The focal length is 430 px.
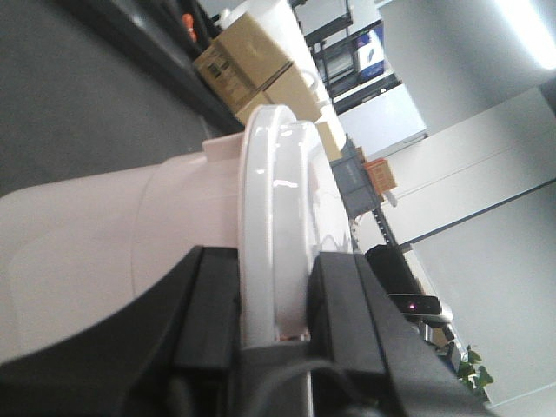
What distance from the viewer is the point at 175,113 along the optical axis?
1.17 meters

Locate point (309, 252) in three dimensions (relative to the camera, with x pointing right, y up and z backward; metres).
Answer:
(0.011, -0.017, -0.113)

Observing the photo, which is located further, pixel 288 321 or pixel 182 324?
pixel 288 321

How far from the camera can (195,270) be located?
103 millimetres

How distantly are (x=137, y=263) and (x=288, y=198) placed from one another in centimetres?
8.9

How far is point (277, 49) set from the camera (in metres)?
1.33

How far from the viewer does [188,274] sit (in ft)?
0.33

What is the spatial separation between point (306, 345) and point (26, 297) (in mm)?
156

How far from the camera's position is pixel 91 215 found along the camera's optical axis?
19.5cm

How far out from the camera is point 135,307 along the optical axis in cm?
8.6

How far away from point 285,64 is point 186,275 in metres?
1.29

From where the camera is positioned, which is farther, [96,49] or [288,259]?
[96,49]

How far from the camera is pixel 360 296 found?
97 mm

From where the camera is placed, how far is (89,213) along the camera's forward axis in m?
0.20

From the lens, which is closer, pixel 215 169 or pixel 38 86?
pixel 215 169

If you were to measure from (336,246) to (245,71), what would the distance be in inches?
49.72

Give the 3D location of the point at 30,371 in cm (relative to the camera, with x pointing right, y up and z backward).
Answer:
(-3.4, -2.6, -6.2)
